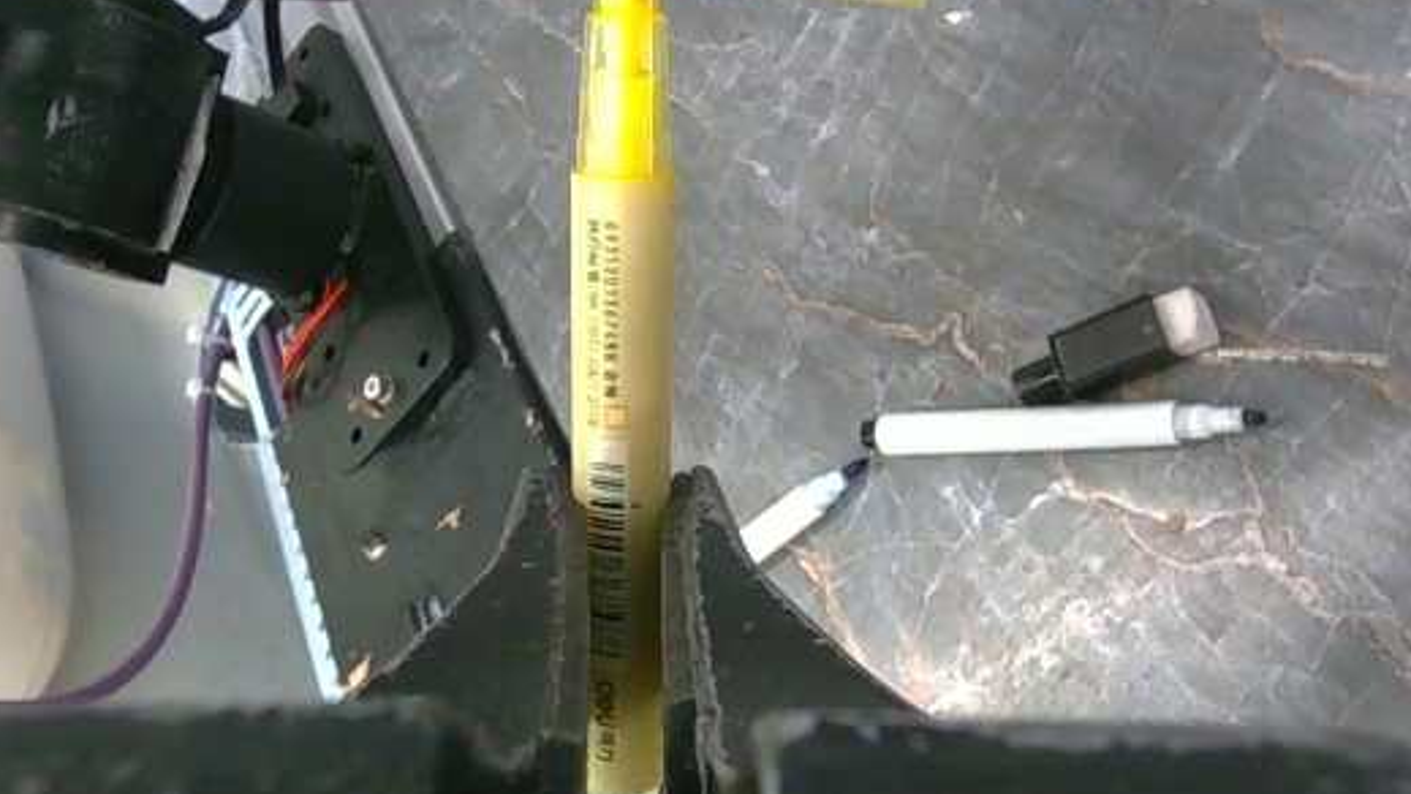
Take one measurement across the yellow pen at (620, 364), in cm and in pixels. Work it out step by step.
True size ≈ 1.0 cm
Opposite edges: (572, 364), (670, 364)
Apparent size = 670 - 572 = 98 px
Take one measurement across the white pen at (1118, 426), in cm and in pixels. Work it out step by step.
True size ≈ 8.4 cm
Opposite edges: (862, 437), (1265, 421)
Apparent size = √((1265 - 862)² + (437 - 421)²) = 403 px
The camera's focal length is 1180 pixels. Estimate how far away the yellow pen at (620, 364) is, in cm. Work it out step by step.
Distance = focal length · true size / apparent size = 1180 · 1.0 / 98 = 12.0 cm
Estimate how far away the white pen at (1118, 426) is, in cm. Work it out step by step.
Distance = focal length · true size / apparent size = 1180 · 8.4 / 403 = 24.6 cm
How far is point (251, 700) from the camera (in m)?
0.42
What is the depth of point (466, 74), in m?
0.43
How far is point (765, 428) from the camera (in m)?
0.30
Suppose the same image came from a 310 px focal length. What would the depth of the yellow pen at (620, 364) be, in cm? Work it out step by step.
Distance = focal length · true size / apparent size = 310 · 1.0 / 98 = 3.2 cm
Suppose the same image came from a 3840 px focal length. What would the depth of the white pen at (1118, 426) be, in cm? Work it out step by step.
Distance = focal length · true size / apparent size = 3840 · 8.4 / 403 = 80.0 cm
